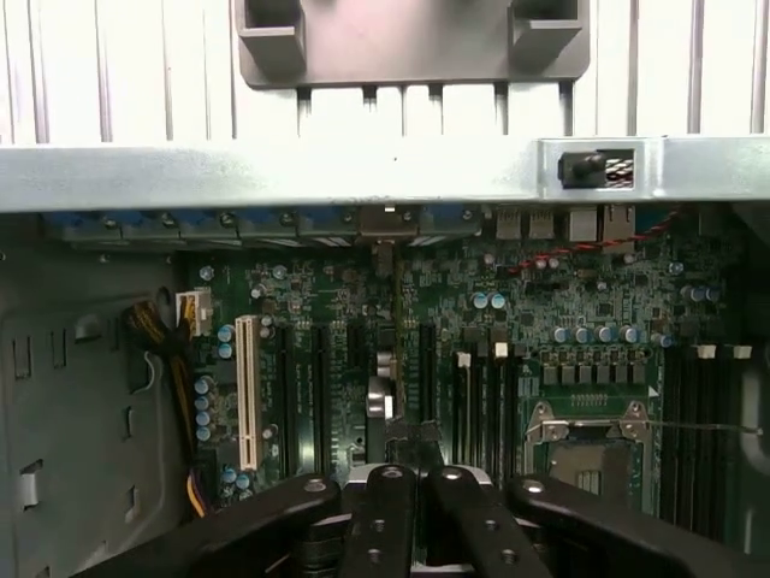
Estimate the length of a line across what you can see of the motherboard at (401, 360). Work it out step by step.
Physical size ~ 27.6 cm
Edge pixels: (195, 360), (665, 360)
Size in the image = 665 - 195 = 470 px
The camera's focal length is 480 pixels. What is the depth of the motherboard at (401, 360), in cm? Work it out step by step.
Distance = focal length * physical size / size in the image = 480 * 27.6 / 470 = 28.2 cm
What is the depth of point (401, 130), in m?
0.287
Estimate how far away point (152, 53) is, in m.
0.285
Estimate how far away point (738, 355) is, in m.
0.259
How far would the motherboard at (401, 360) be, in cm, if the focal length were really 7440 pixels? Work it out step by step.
Distance = focal length * physical size / size in the image = 7440 * 27.6 / 470 = 436.9 cm
